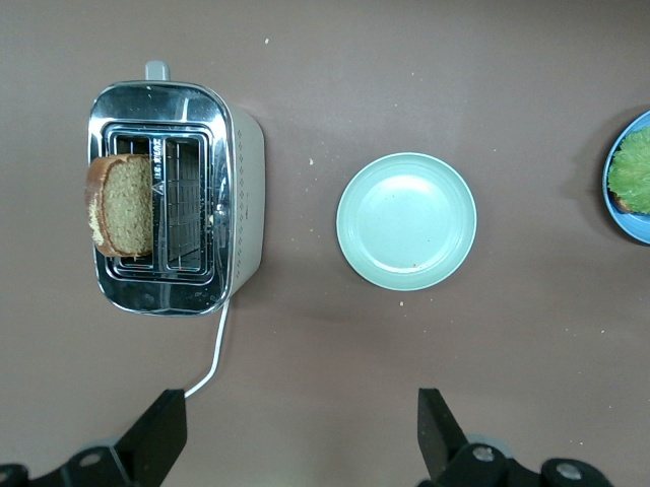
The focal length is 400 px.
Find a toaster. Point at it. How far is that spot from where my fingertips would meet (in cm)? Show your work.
Where the fingertips would meet: pixel (303, 396), depth ≈ 16.4 cm
Toaster: pixel (204, 146), depth ≈ 39.5 cm
Forward = object depth − fingertip depth = 39.5 − 16.4 = 23.1 cm
Right of the fingertips ≈ -11.4 cm
Down from the fingertips ≈ -16.4 cm
Total distance = √(forward² + right² + down²) = √(23.1² + (-11.4)² + (-16.4)²) = 30.5 cm
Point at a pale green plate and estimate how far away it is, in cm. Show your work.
Location: (407, 208)
Edges: (337, 222), (475, 222)
Apparent size = 475 − 337 = 138 px
Physical size ≈ 19.7 cm
Depth = focal length × physical size ÷ apparent size = 400 × 19.7 ÷ 138 = 57.1 cm
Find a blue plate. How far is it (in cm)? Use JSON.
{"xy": [635, 223], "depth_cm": 56.2}
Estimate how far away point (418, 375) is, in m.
0.625
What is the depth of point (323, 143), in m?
0.569
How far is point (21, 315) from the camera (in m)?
0.633
